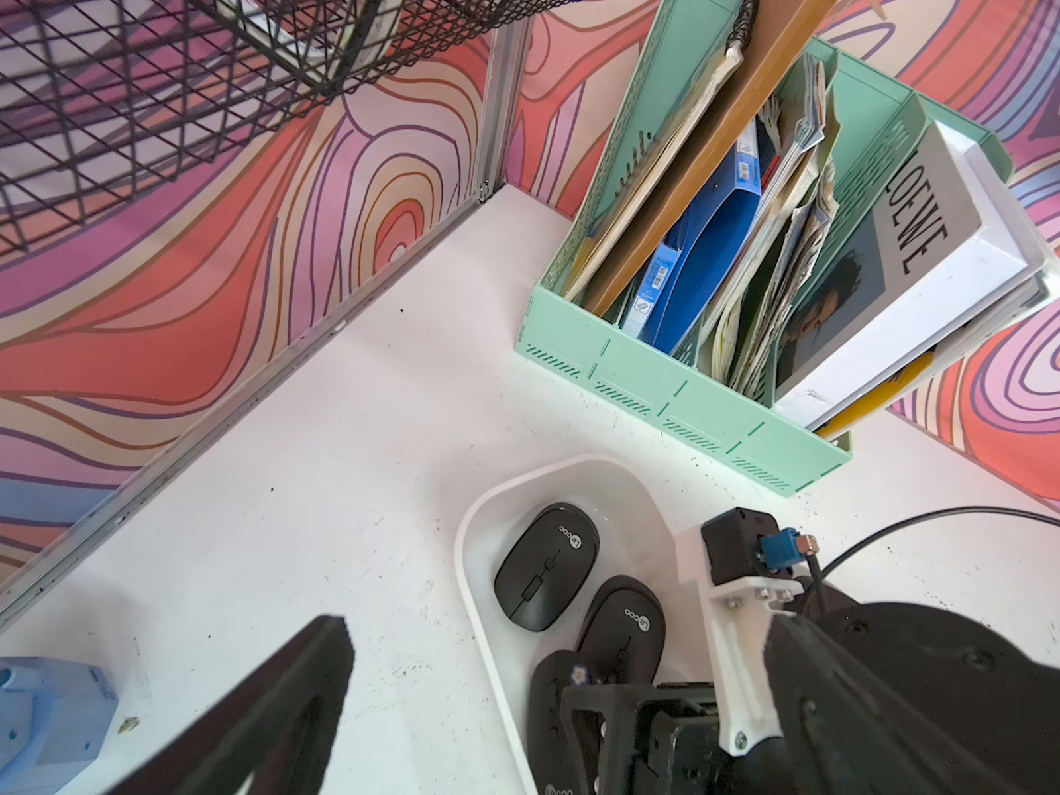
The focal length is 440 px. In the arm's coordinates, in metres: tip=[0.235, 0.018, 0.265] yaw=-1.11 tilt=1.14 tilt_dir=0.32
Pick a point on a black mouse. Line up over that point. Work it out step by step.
Black mouse: pixel (542, 575)
Where the gripper would land: (440, 714)
Offset right in the image ≈ 0.059 m
Offset up in the image ≈ 0.078 m
Image right, in the arm's axes = (cos(yaw), sin(yaw)) = (cos(-1.11), sin(-1.11)) = (0.445, -0.896)
Image up, in the arm's axes = (-sin(yaw), cos(yaw)) = (0.896, 0.445)
Move = offset right * image right + offset up * image up = 0.059 * (0.445, -0.896) + 0.078 * (0.896, 0.445) = (0.096, -0.018) m
Goal = tip + move = (0.235, 0.018) + (0.096, -0.018) = (0.331, 0.000) m
Distance to move = sqrt(0.096^2 + (-0.018)^2) = 0.098 m
Lined up before moving (within 0.02 m)? 0.098 >= 0.02, so no
